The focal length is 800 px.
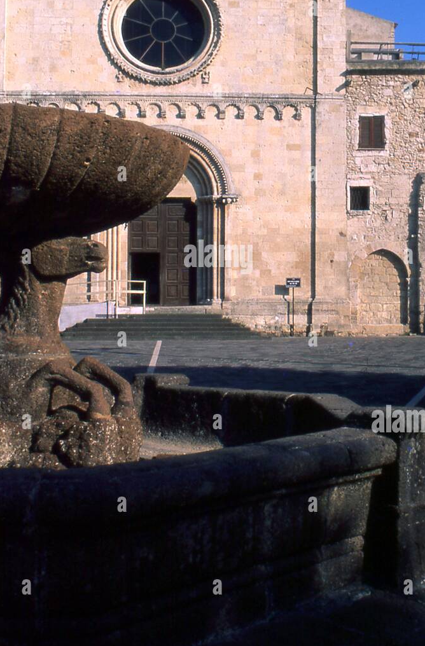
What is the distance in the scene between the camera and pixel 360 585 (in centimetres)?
348

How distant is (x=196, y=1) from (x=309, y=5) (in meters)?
3.24

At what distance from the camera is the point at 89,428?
12.8ft

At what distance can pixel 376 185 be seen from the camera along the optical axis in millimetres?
22874

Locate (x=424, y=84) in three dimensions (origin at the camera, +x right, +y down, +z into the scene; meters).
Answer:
(6.20, -6.98, 22.96)

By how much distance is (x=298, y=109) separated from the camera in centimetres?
2228

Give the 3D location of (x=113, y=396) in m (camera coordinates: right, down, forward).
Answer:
(-0.53, 0.39, 4.29)

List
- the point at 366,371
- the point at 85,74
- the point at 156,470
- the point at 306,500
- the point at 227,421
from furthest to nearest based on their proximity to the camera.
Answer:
the point at 85,74 > the point at 366,371 > the point at 227,421 > the point at 306,500 > the point at 156,470

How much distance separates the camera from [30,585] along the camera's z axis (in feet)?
8.28

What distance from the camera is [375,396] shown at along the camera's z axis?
9725 millimetres

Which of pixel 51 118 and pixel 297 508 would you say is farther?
pixel 51 118

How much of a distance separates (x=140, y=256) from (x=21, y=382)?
65.6 feet

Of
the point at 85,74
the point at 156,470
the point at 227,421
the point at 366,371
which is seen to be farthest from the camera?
the point at 85,74

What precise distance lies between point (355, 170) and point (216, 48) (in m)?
5.30

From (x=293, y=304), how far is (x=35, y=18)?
1074 cm

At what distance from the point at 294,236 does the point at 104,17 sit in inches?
319

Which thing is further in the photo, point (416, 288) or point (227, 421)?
point (416, 288)

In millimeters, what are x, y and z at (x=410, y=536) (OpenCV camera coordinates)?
(867, 938, 3537)

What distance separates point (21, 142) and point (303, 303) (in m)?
18.9

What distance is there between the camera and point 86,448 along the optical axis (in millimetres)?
3868

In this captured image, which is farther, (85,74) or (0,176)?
(85,74)

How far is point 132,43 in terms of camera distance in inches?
893

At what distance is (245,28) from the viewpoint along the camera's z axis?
2231cm
